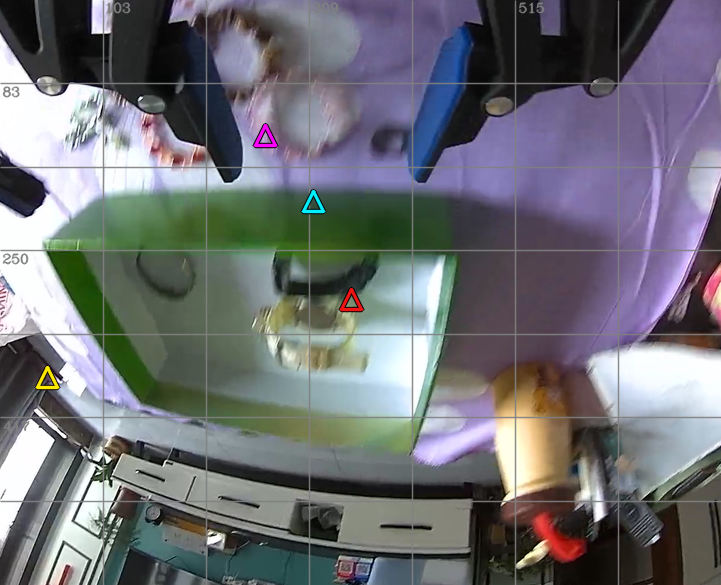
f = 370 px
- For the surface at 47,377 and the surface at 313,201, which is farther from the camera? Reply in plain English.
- The surface at 47,377 sits farther back.
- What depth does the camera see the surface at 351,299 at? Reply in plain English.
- Maybe 11.1 inches.
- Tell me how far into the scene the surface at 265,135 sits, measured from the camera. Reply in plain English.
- Estimated at 8.0 inches.
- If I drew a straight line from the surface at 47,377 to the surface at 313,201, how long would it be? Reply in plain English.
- I get 96.6 inches.
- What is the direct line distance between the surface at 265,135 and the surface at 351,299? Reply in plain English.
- Around 5.4 inches.
